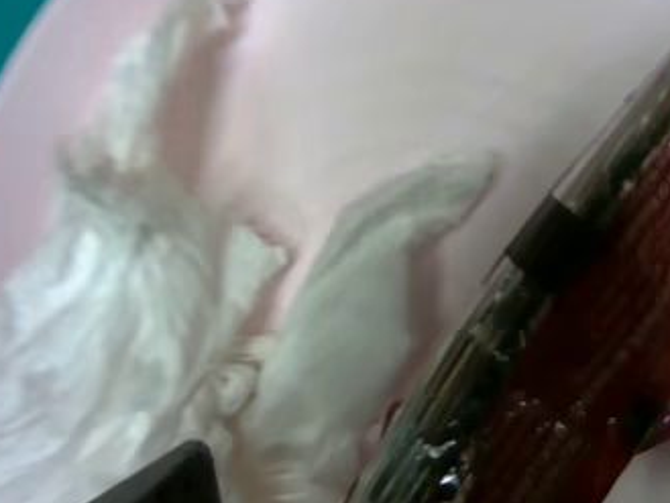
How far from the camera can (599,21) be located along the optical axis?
11.5cm

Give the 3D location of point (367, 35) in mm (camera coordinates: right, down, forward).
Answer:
(7, -43, 132)

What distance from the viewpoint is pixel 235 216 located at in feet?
0.474

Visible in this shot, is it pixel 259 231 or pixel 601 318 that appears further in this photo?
pixel 259 231

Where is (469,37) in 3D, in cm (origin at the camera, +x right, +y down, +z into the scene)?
(2.6, -4.1, 12.5)

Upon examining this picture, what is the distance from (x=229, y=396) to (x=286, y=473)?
1.8cm

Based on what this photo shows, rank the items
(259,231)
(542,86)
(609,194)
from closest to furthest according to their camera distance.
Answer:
(609,194) → (542,86) → (259,231)

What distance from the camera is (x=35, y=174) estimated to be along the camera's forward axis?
0.152 m

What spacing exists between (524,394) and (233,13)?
9.6cm

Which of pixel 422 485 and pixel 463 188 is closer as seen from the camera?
pixel 422 485

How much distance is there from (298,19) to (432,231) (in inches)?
2.00

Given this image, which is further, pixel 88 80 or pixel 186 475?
pixel 88 80

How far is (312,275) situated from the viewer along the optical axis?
0.137 meters

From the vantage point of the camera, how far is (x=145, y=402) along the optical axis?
132mm

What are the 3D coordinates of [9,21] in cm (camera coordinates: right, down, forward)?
(-7.7, -5.6, 17.5)

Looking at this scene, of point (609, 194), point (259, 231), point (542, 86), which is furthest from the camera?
point (259, 231)

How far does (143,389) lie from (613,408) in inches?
3.40

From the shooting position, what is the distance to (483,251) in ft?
0.414

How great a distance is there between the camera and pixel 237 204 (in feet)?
0.475

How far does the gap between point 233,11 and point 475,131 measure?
0.055 m

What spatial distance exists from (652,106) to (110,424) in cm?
11.0

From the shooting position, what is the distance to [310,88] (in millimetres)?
138

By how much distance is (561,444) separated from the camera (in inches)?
3.64
